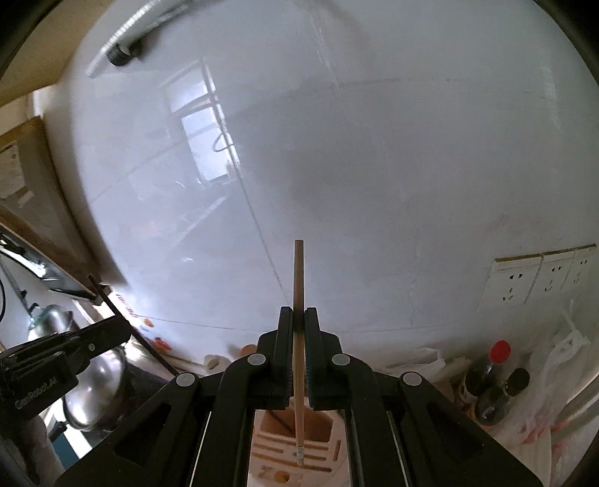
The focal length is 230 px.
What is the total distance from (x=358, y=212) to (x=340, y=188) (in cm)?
3.1

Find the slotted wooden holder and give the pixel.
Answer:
(292, 450)

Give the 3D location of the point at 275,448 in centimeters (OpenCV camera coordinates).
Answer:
(-3.1, 25.3, 22.5)

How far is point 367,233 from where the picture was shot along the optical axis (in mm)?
232

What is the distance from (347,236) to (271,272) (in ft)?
0.353

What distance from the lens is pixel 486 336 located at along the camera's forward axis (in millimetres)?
282

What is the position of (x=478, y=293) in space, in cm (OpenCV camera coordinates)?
(24.2, 5.2, 24.0)

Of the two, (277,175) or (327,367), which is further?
(277,175)

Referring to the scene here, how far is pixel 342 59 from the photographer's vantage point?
0.140m

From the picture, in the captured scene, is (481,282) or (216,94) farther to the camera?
(481,282)

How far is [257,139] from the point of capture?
199 millimetres

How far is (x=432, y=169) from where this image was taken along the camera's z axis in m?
0.178

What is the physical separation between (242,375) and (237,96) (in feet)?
0.723

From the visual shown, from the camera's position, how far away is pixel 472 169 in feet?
0.538

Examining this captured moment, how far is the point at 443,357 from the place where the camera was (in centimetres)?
32.9

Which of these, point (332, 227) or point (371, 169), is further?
point (332, 227)

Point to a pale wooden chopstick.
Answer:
[298,274]

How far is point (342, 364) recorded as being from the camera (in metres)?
0.075

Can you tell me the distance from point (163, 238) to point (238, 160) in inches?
7.07
